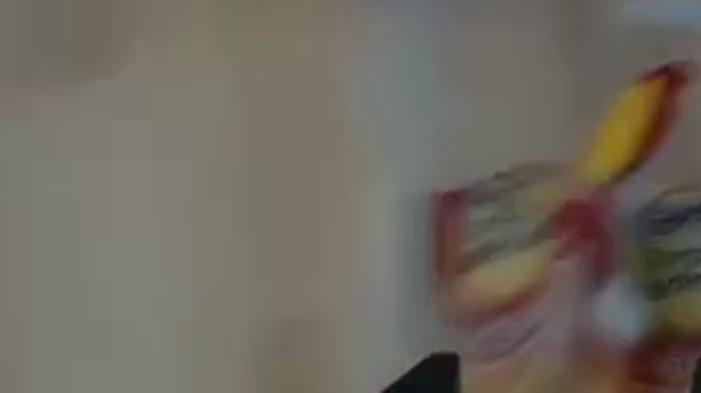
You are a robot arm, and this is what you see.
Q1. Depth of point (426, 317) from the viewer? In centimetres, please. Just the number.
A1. 29.8

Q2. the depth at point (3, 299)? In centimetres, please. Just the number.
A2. 30.6

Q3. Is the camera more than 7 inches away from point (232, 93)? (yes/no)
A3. yes

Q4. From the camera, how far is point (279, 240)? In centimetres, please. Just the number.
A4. 30.8

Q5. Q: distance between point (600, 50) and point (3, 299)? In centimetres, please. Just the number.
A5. 24.2

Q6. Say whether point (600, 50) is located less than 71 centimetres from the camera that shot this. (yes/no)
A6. yes

